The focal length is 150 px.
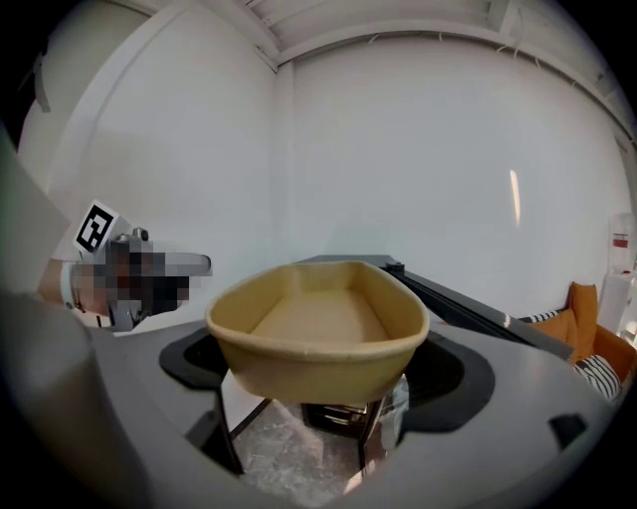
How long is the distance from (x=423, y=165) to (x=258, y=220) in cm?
94.5

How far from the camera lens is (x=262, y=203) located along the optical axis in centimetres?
85.7

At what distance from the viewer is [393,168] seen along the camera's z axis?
2.204 ft

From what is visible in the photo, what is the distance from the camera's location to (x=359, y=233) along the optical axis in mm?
779

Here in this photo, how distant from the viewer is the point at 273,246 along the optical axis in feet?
3.036

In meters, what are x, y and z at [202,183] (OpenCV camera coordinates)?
(-0.489, -0.284, 0.509)

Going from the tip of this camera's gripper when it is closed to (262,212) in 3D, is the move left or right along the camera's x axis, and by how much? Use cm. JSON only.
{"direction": "left", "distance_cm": 33.2}

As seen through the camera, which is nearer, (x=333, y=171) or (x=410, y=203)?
(x=410, y=203)

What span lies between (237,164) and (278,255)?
574mm

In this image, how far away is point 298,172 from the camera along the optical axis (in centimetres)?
87.8

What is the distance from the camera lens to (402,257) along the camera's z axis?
706 millimetres

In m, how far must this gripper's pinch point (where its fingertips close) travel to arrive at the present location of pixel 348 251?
0.728

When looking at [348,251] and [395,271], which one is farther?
[348,251]

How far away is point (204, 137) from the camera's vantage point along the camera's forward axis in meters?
0.475

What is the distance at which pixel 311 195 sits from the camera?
86.2cm

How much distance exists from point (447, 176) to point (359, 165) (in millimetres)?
462

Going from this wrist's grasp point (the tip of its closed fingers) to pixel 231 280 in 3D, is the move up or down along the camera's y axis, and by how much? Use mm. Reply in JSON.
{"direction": "down", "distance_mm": 93}

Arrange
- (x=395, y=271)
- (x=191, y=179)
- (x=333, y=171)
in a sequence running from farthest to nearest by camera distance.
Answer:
(x=333, y=171), (x=191, y=179), (x=395, y=271)

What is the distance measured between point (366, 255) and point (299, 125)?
0.960m

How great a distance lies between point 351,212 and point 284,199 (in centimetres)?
41.5

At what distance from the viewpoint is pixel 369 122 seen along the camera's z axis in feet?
2.226

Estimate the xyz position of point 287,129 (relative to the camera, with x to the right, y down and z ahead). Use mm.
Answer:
(-213, -821, 844)

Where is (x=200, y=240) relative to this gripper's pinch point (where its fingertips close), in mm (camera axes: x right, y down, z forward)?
(-475, -96, 413)

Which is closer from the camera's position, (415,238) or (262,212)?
(415,238)

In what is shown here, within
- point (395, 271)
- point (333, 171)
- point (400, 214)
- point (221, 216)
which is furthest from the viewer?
point (333, 171)

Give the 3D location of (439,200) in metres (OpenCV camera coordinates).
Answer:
(0.595, -0.248, 0.603)

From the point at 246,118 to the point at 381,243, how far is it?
1064mm
